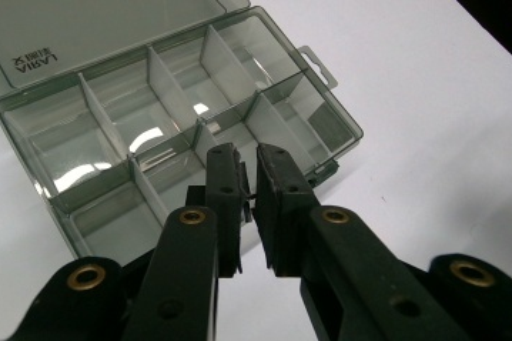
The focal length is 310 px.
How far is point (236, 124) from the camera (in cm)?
24.1
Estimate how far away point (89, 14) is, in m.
0.228
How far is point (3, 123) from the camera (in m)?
0.165
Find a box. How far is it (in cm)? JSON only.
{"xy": [127, 82], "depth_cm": 23.2}
